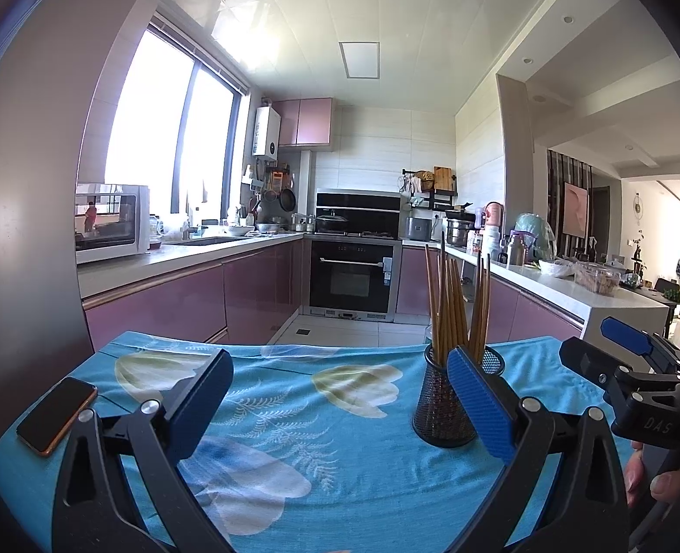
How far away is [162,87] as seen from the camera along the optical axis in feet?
3.586

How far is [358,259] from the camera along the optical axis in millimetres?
2431

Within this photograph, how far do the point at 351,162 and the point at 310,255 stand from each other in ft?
3.903

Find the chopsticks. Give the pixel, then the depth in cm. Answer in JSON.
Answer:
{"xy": [450, 306], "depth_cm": 30.1}

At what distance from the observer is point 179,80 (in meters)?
1.220

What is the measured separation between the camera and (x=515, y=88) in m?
1.328

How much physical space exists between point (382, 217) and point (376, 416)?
102.04 inches

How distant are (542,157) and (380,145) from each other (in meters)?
2.222

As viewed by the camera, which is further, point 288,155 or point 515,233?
point 288,155

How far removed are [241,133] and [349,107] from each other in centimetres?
130.9

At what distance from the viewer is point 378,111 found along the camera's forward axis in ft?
8.599

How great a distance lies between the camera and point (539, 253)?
1310 millimetres

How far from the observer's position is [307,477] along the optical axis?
0.194m

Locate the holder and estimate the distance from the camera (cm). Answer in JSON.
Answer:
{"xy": [441, 402], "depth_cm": 23.4}

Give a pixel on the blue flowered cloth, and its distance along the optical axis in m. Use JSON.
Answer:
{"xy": [320, 428], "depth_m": 0.264}

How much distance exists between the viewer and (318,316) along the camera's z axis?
259.2cm

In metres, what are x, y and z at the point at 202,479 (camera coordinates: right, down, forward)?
(-0.123, 0.183, 0.165)

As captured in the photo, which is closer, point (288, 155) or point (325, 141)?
point (325, 141)

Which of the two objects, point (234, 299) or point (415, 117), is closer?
point (234, 299)

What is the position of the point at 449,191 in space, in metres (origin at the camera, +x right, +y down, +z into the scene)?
(1.206, -0.937, 2.676)

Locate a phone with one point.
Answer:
(57, 415)
